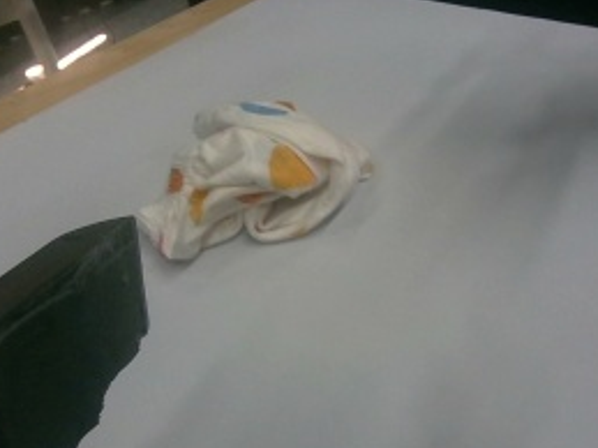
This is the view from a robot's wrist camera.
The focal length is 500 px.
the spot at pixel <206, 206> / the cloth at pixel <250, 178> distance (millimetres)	29
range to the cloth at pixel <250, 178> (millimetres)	280
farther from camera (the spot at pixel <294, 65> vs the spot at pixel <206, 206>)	spot at pixel <294, 65>
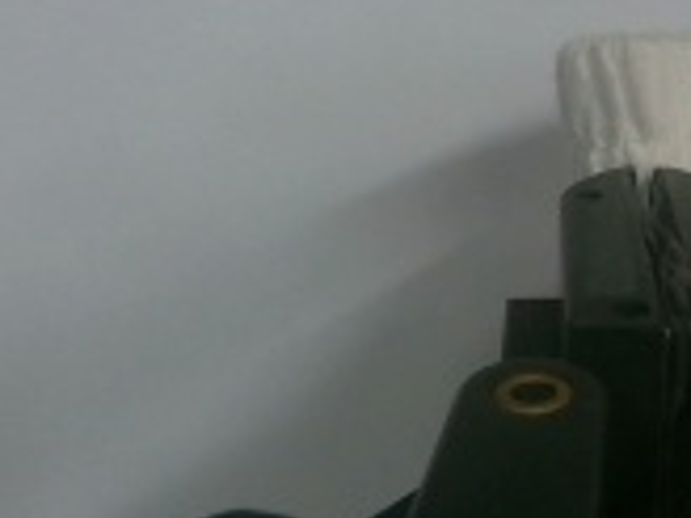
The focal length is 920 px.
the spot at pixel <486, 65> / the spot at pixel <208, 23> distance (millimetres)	48
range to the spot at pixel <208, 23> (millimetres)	164
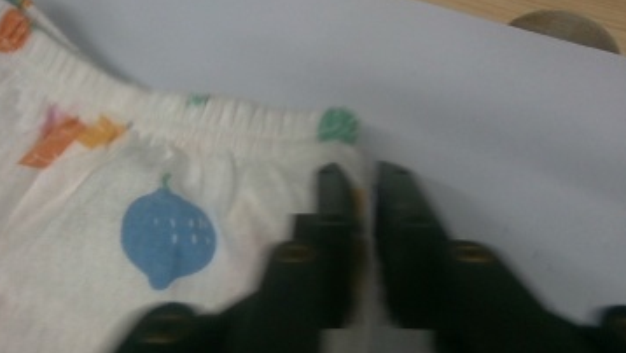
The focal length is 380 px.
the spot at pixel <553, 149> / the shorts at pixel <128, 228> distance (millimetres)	134
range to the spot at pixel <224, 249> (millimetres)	98
